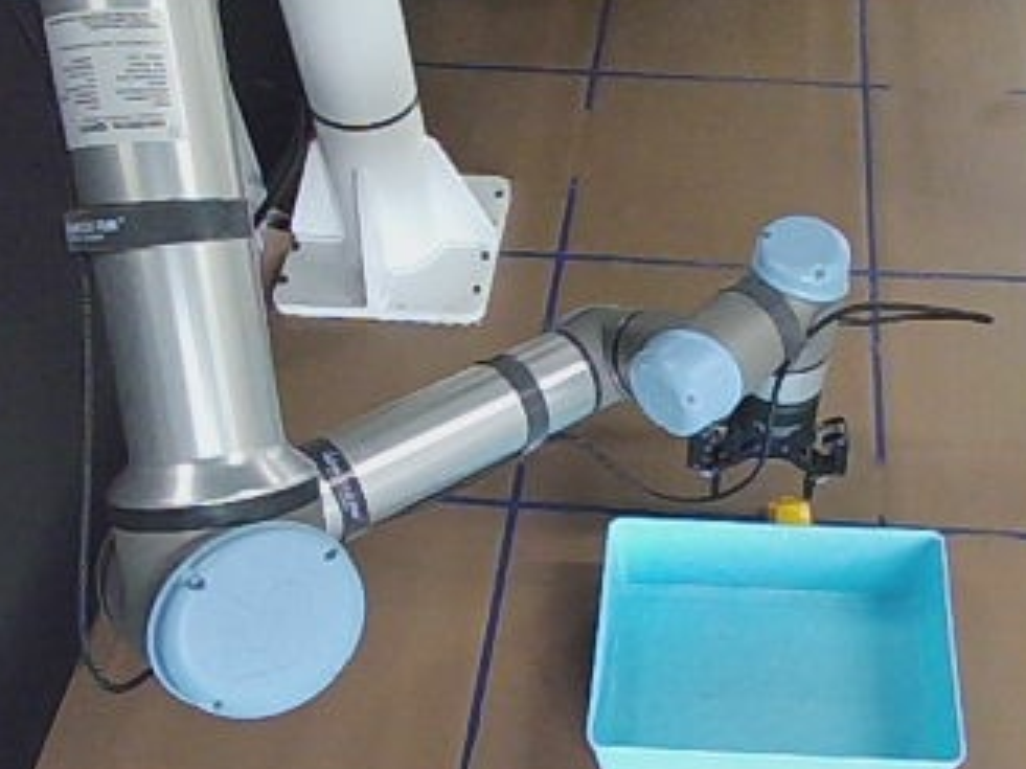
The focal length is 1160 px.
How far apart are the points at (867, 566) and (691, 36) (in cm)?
102.4
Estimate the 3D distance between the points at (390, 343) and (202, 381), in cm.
79.6
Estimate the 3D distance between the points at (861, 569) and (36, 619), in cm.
87.9
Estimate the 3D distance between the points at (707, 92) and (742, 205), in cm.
26.2
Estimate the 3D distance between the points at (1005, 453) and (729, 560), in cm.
36.1
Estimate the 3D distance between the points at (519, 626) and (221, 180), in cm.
62.5
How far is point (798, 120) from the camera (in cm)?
164.9
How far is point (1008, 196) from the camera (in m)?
1.558
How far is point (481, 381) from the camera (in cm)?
88.9
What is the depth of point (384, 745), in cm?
109.0
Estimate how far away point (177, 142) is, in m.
0.590
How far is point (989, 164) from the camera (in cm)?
159.2
